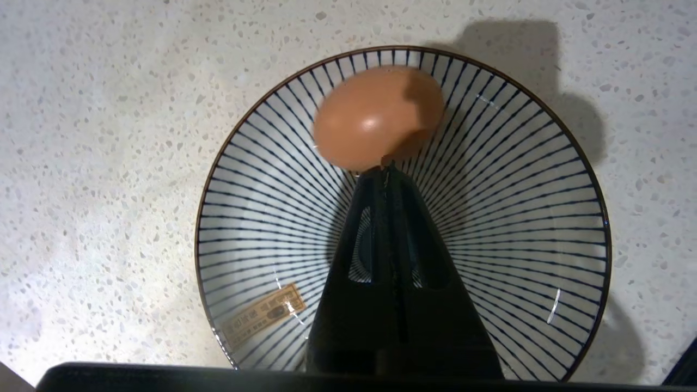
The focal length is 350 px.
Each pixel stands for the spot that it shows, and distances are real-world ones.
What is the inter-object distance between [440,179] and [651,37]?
12.4cm

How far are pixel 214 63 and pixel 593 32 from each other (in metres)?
0.198

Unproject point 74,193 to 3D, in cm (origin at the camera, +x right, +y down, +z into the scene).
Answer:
(-16.3, -0.3, 20.8)

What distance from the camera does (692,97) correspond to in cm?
16.6

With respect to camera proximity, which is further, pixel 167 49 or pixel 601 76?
pixel 167 49

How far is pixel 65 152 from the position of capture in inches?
8.18

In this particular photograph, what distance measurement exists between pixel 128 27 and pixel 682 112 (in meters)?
0.295

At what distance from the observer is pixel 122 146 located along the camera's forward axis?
0.204m

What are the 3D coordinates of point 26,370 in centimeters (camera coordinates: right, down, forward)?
(-20.0, 10.8, 21.8)

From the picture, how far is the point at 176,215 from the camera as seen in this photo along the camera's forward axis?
0.659 feet

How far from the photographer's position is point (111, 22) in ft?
0.660

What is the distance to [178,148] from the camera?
0.200 m

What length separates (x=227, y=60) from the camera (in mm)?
195

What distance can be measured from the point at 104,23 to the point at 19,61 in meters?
0.059

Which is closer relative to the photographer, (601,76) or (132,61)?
(601,76)

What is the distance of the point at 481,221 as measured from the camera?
165 mm

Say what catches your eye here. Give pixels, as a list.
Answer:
- striped dish [544, 228]
- tan sticker [264, 316]
- egg [375, 116]
